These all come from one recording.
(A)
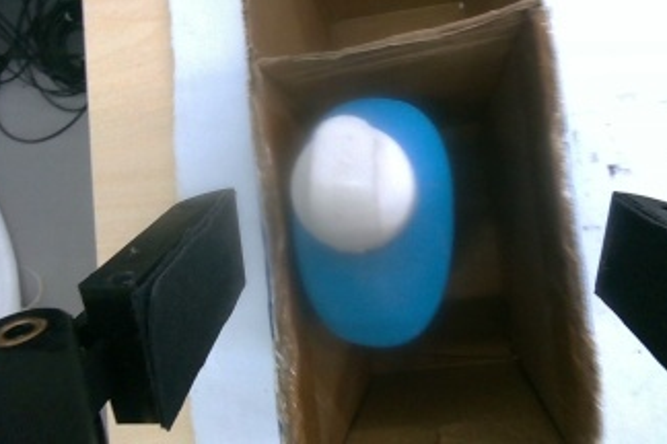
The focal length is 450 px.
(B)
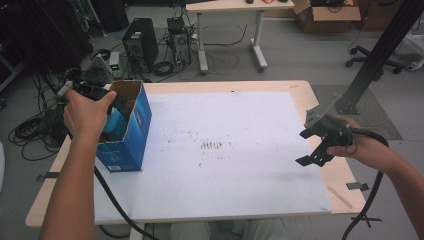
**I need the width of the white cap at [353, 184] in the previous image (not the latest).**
30 mm

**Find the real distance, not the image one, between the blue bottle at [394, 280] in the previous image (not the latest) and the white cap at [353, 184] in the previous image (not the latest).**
40 mm

